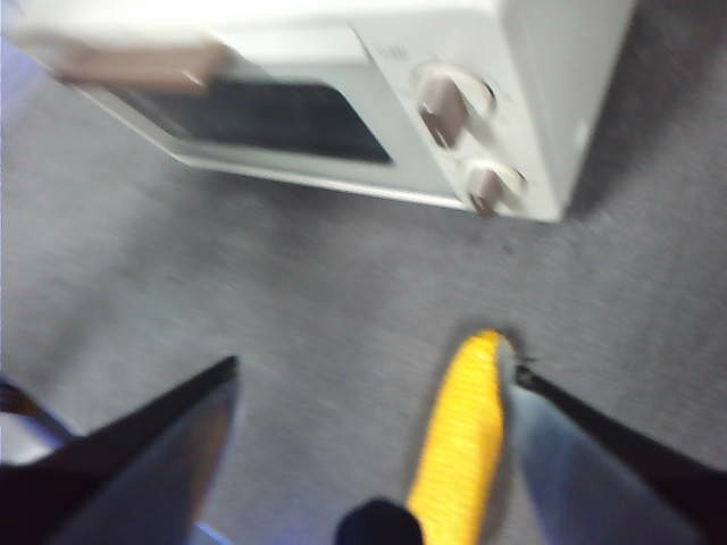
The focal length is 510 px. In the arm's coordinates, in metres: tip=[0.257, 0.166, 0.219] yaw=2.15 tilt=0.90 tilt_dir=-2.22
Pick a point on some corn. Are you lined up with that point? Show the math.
Corn: pixel (459, 443)
Going straight down, the gripper lands at: (498, 455)
Gap right in the picture ≈ -0.019 m
Gap up in the picture ≈ 0.005 m
Picture right, in the arm's axes = (cos(yaw), sin(yaw)) = (cos(2.15), sin(2.15)) = (-0.547, 0.837)
Picture up, in the arm's axes = (-sin(yaw), cos(yaw)) = (-0.837, -0.547)
Move = gap right * picture right + gap up * picture up = -0.019 * (-0.547, 0.837) + 0.005 * (-0.837, -0.547) = (0.006, -0.019) m
Target = tip + move = (0.257, 0.166) + (0.006, -0.019) = (0.263, 0.147) m
Length of the move = sqrt(0.006^2 + (-0.019)^2) = 0.01992 m
Lined up (within 0.02 m)? 0.01992 < 0.02, so yes
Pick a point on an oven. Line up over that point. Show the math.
Oven: pixel (340, 67)
Going straight down, the gripper lands at: (498, 455)
Gap right in the picture ≈ -0.030 m
Gap up in the picture ≈ 0.155 m
Picture right, in the arm's axes = (cos(yaw), sin(yaw)) = (cos(2.15), sin(2.15)) = (-0.547, 0.837)
Picture up, in the arm's axes = (-sin(yaw), cos(yaw)) = (-0.837, -0.547)
Move = gap right * picture right + gap up * picture up = -0.030 * (-0.547, 0.837) + 0.155 * (-0.837, -0.547) = (-0.113, -0.110) m
Target = tip + move = (0.257, 0.166) + (-0.113, -0.110) = (0.144, 0.056) m
Length of the move = sqrt((-0.113)^2 + (-0.110)^2) = 0.158 m
Lined up before moving (within 0.02 m)? 0.158 >= 0.02, so no
